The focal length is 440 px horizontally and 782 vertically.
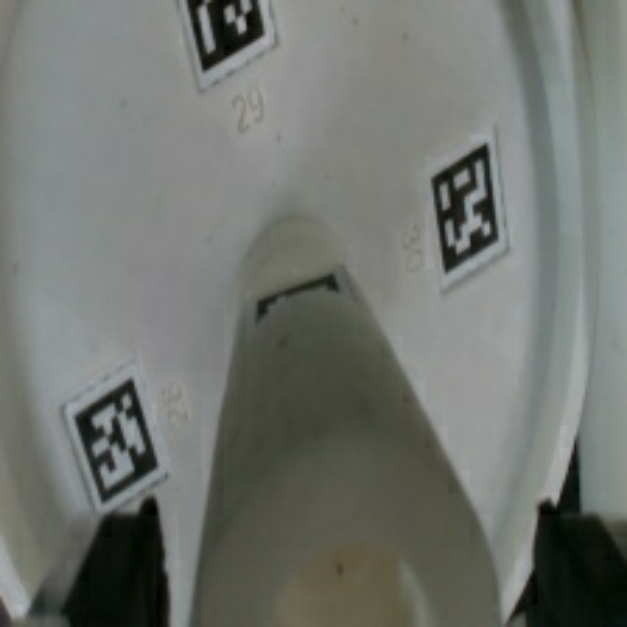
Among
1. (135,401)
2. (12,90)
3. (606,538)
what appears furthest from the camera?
(135,401)

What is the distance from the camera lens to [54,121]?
12.5 centimetres

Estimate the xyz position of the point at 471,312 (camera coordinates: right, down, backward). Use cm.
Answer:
(5.3, 0.1, -15.3)

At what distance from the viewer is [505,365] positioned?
0.158 m

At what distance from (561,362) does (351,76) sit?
0.298 feet

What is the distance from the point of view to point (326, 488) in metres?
0.052

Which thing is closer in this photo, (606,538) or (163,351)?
(606,538)

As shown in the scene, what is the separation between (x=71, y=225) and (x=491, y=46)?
0.429 feet

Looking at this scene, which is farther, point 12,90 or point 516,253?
point 516,253

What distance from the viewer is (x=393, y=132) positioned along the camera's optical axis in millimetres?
140

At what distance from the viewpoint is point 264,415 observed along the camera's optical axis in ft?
0.199

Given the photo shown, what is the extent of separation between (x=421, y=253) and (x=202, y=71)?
2.99 inches

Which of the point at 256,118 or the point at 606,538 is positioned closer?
the point at 606,538

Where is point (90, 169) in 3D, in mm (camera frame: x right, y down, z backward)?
(-66, -23, -129)

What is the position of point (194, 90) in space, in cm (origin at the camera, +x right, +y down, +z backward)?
(-3.6, -3.6, -12.9)

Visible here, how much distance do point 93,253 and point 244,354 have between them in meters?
0.072

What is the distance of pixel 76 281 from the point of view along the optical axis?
0.436 ft

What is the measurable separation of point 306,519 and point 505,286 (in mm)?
122

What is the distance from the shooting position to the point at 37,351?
13.5 cm

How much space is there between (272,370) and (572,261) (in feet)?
0.394

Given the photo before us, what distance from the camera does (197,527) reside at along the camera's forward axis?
15.2 centimetres

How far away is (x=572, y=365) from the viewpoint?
0.150m

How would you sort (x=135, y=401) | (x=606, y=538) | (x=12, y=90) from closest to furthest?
1. (x=606, y=538)
2. (x=12, y=90)
3. (x=135, y=401)
